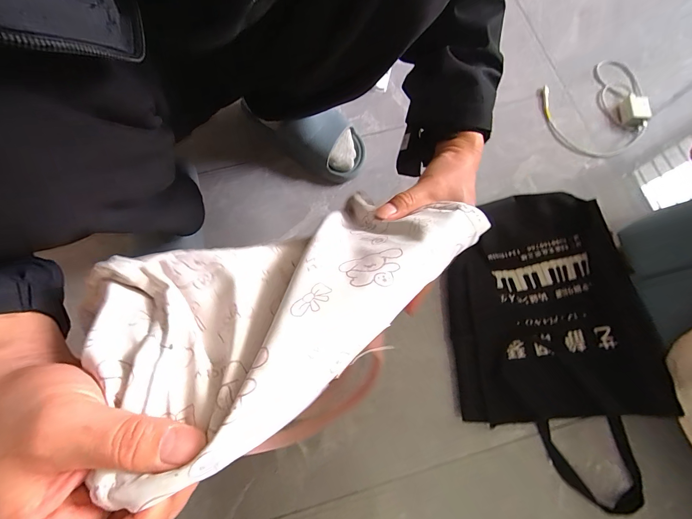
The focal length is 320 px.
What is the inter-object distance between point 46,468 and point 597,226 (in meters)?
0.680

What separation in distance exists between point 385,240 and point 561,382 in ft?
1.468

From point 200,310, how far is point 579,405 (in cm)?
57.9

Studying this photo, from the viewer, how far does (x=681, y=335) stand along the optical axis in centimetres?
42.4

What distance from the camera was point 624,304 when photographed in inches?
19.47

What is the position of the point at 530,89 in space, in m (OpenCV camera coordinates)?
(0.401, -0.370, 0.706)

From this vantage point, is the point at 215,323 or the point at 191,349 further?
the point at 215,323

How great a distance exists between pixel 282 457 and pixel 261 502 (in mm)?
63

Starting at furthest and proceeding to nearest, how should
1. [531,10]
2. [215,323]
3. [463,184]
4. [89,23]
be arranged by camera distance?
[531,10] > [463,184] > [215,323] > [89,23]

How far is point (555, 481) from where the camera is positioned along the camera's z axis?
0.489 m

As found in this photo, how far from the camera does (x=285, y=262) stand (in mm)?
301

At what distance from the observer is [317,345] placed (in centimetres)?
19.8

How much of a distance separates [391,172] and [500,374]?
1.322ft

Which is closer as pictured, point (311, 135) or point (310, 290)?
point (310, 290)

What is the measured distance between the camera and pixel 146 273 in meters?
0.236

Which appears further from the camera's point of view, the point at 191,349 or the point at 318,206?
the point at 318,206

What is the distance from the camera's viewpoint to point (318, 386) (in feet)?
0.664

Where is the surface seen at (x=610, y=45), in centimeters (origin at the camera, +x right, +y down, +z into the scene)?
(57.7, -46.7, 70.7)

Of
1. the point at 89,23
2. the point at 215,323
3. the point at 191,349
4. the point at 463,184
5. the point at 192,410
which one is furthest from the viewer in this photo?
the point at 463,184

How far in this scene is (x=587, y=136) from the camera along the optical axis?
65.4cm

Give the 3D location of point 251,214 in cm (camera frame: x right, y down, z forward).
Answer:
(-17.7, -8.4, 60.8)

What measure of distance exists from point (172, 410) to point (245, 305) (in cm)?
7.6

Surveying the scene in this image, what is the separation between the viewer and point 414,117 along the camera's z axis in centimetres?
41.0
